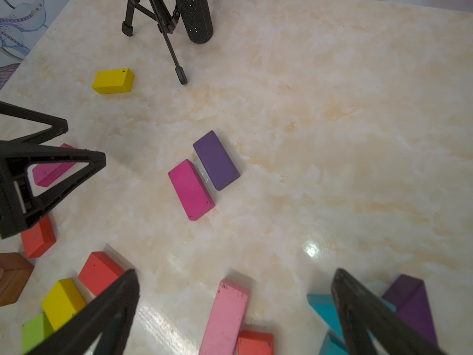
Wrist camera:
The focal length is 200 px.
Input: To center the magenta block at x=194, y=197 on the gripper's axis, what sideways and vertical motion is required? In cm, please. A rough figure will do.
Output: 4 cm to the left, 3 cm down
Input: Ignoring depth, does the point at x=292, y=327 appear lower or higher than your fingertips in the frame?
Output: lower
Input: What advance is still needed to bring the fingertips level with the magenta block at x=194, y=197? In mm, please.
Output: 116 mm
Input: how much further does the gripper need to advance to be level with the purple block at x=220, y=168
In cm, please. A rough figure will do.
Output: 13 cm
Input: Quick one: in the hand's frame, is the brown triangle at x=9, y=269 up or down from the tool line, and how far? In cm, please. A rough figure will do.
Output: 12 cm down
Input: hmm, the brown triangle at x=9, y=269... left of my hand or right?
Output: left
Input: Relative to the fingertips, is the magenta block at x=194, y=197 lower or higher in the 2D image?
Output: higher
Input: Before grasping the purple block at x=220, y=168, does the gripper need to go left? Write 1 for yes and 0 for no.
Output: 1
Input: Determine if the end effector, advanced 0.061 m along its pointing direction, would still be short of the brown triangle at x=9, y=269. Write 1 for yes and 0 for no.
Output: 1
